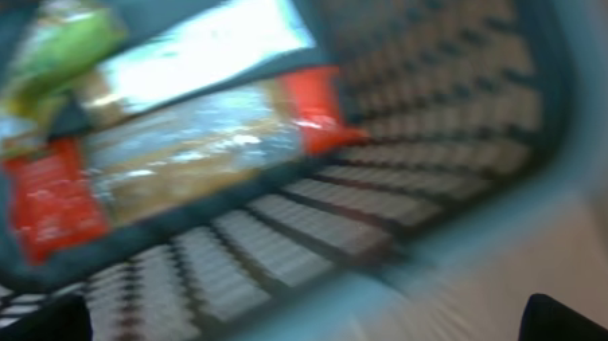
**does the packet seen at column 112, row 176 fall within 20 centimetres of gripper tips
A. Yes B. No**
B.

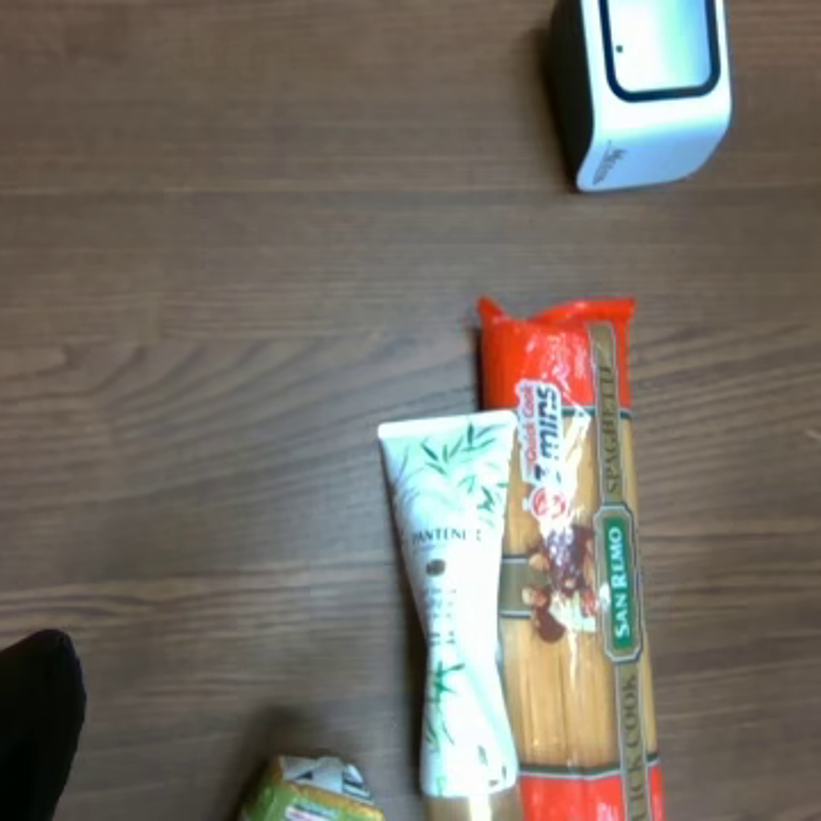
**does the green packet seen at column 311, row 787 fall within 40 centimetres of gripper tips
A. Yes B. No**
A.

